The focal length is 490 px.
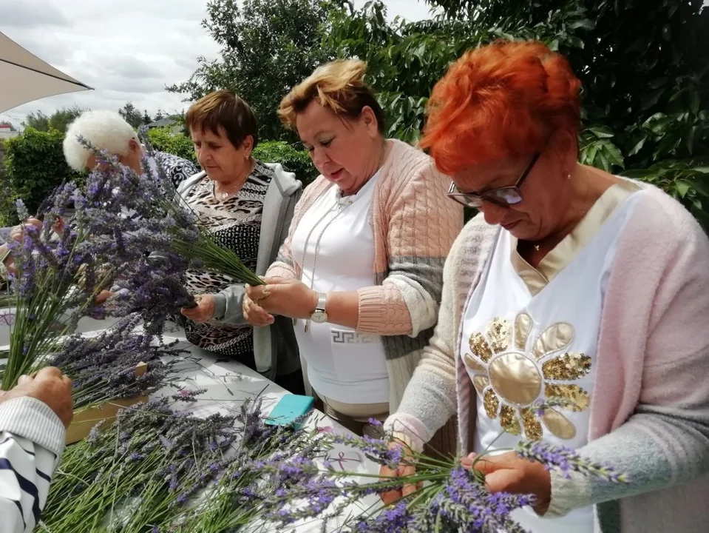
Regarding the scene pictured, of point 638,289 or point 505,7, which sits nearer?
point 638,289

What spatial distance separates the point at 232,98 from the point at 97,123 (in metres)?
0.77

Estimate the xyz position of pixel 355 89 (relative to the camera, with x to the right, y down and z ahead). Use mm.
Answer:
(2, -570, 1566)

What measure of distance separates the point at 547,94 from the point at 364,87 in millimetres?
789

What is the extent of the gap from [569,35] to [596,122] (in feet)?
1.19

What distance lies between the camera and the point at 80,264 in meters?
1.33

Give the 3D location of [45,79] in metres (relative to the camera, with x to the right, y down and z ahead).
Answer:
(-2.68, -1.62, 4.22)

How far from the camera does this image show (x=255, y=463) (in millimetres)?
1030

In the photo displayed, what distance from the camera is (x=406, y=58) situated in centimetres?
244

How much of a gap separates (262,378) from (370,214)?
0.89 meters

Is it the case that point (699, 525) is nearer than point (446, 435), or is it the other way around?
point (699, 525)

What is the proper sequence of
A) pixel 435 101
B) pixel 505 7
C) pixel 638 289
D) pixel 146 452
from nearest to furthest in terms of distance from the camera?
pixel 638 289
pixel 435 101
pixel 146 452
pixel 505 7

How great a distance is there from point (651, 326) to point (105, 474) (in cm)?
132

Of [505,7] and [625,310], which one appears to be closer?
[625,310]

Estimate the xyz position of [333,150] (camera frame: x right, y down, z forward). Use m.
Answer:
(-0.07, -0.38, 1.59)

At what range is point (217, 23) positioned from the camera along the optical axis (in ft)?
52.9

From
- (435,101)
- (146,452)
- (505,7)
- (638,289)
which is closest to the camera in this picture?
(638,289)

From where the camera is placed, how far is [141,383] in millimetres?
1645

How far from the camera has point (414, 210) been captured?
146 cm

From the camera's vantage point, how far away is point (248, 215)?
215cm

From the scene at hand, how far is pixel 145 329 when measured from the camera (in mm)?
1583

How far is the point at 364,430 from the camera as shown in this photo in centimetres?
171

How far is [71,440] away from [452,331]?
1.22 m
